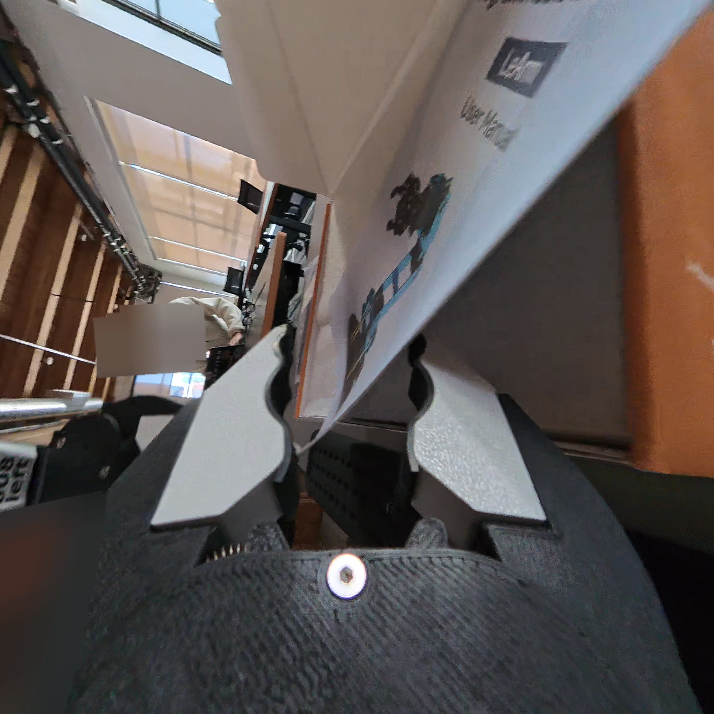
Out of the spot at pixel x=408, y=316 and the spot at pixel x=242, y=135, closest to the camera is the spot at pixel x=408, y=316.
The Euclidean distance from the spot at pixel x=184, y=407 to the spot at pixel x=240, y=24 measures 21.9 inches.
Of the spot at pixel x=240, y=24 and the spot at pixel x=415, y=312, the shallower in depth is the spot at pixel x=415, y=312.
The segment joining the spot at pixel x=383, y=403 and the spot at pixel x=415, y=312 has a length of 4.9 inches.
From where the picture was taken, the spot at pixel x=136, y=30 is about 119.6 inches away.
